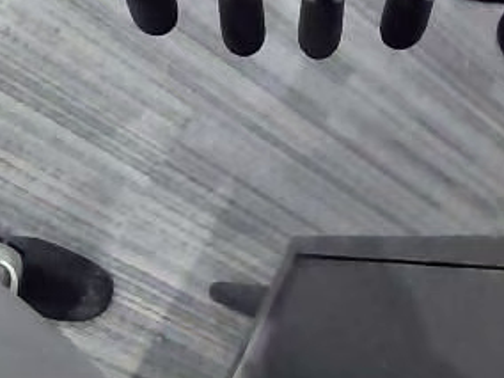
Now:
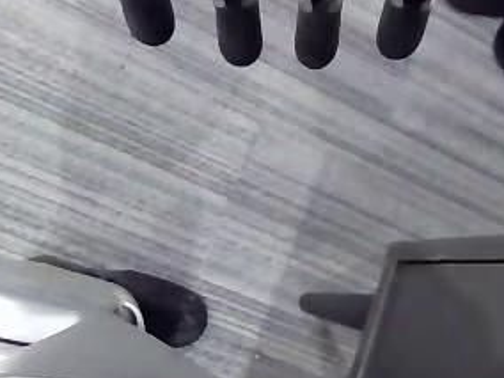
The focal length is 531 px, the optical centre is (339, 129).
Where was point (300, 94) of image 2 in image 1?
[238, 86]
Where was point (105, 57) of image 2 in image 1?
[40, 18]
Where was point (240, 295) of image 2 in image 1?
[150, 276]
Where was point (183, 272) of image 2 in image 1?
[94, 246]
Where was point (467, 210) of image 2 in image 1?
[386, 219]
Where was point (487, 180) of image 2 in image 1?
[409, 192]
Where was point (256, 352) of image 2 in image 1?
[159, 334]
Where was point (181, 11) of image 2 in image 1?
out of view
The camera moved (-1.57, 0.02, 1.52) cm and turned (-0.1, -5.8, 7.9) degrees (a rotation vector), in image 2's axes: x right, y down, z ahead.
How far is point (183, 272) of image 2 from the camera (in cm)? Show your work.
Same point in image 1: (94, 246)
Lens distortion: small
Without the rotation = (94, 246) rotated by (0.1, 5.8, -7.9) degrees = (174, 268)
Disparity in x = 174 - 183 = -9 px, too small to triangulate
Estimated depth ≈ 57.4 cm
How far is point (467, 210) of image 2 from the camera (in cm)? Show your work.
Same point in image 1: (386, 219)
Lens distortion: small
Without the rotation = (386, 219) rotated by (0.1, 5.8, -7.9) degrees = (453, 208)
Disparity in x = 453 - 467 = -14 px
Pixels from centre = 453 - 339 = 114 px
Depth = (focal length * move right - pixels from centre * move ahead) / disparity = (531 * (-1.57) - 114 * 1.52) / (-14) = (-833.67 - 173.28) / (-14) = -1006.95 / (-14) = 71.9 cm
